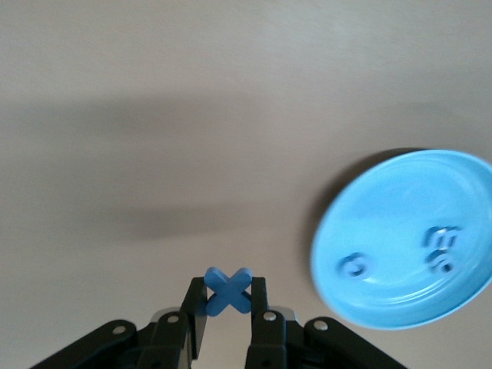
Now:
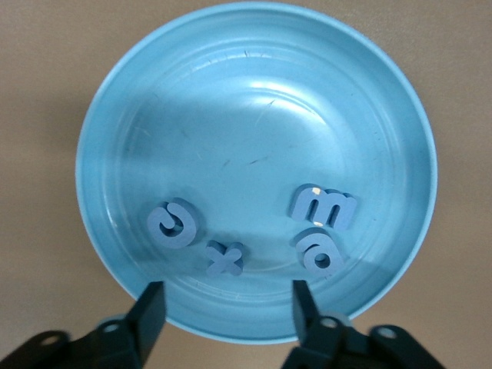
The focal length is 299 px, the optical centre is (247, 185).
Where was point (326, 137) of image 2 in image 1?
[443, 199]
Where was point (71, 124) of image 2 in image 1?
[287, 224]
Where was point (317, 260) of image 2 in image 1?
[443, 269]
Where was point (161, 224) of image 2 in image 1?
[348, 271]
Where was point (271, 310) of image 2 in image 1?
[418, 303]
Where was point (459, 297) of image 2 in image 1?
out of view
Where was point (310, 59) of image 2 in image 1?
[436, 163]
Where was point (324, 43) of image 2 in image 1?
[447, 156]
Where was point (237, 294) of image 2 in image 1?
[395, 299]
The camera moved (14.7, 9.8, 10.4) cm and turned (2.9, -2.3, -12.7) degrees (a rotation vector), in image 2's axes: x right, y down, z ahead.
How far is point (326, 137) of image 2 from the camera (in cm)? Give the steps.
Same point in image 1: (443, 199)
Lens distortion: small
With the camera's turn undone = (443, 199) rotated by (-2.9, 2.3, 12.7) degrees = (452, 260)
Parallax in x = 452 - 326 = 126 px
Pixels from centre = 452 - 247 = 205 px
Depth = (focal length * move right - pixels from centre * move ahead) / parallax = (299 * 14.7 - 205 * 10.4) / 126 = (4395.3 - 2132) / 126 = 2263.3 / 126 = 18.0 cm
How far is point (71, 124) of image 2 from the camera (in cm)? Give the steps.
Same point in image 1: (287, 224)
Lens distortion: small
With the camera's turn undone = (287, 224) rotated by (-2.9, 2.3, 12.7) degrees = (288, 249)
Parallax in x = 288 - 71 = 217 px
Pixels from centre = 288 - 247 = 41 px
Depth = (focal length * move right - pixels from centre * move ahead) / parallax = (299 * 14.7 - 41 * 10.4) / 217 = (4395.3 - 426.4) / 217 = 3968.9 / 217 = 18.3 cm
